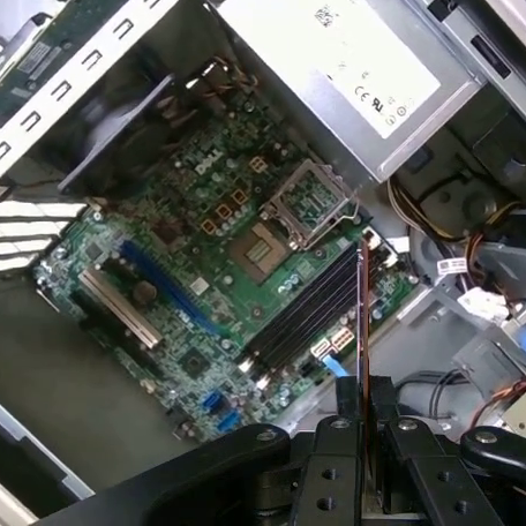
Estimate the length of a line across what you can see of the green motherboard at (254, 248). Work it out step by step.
Real size: about 24.6 cm
Opposite edges: (127, 369), (332, 176)
Apparent size = sqrt((332 - 127)^2 + (369 - 176)^2) = 282 px
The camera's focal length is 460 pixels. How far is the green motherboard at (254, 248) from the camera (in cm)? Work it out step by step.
Depth = focal length * real size / apparent size = 460 * 24.6 / 282 = 40.1 cm
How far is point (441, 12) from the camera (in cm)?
23.3
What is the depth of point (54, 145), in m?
0.247
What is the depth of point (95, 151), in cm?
24.7
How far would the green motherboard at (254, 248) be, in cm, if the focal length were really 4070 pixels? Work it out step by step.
Depth = focal length * real size / apparent size = 4070 * 24.6 / 282 = 355.0 cm
